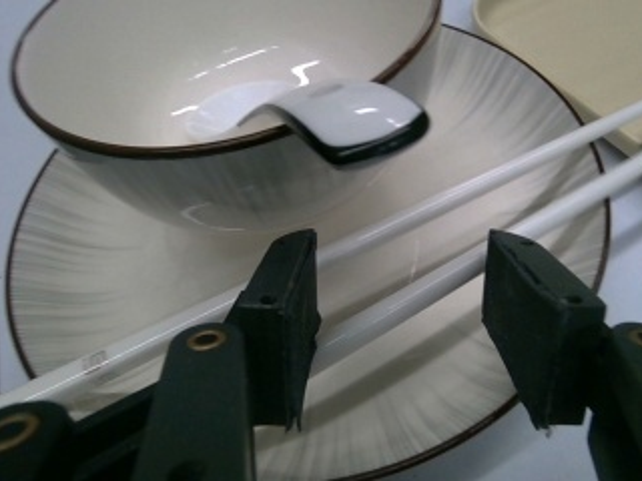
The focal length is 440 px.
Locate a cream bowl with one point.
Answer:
(133, 99)

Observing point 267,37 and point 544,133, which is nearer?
point 544,133

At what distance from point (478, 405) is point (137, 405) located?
0.071 m

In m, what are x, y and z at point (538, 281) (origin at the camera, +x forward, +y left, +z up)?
(0.072, -0.037, -0.007)

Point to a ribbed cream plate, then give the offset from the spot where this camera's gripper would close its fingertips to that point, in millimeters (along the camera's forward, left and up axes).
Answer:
[61, 271], offset (33, 101, -2)

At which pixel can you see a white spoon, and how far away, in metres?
[334, 111], 0.068 metres

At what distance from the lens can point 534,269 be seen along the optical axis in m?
0.075

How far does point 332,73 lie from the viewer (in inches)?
6.47

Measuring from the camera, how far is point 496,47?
6.24 inches

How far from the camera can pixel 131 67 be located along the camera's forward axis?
0.146 m

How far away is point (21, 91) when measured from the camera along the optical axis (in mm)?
110

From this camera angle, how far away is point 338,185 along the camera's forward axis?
0.352ft

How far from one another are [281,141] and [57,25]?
0.301 ft

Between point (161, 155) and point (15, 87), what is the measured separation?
0.164ft

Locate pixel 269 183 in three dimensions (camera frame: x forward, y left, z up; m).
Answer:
(0.098, 0.011, 0.013)

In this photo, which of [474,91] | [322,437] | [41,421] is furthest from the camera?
[474,91]

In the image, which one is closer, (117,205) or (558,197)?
(558,197)

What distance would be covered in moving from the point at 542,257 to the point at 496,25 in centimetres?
17.8

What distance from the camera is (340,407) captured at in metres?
0.120

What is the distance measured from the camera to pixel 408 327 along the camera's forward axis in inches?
5.14
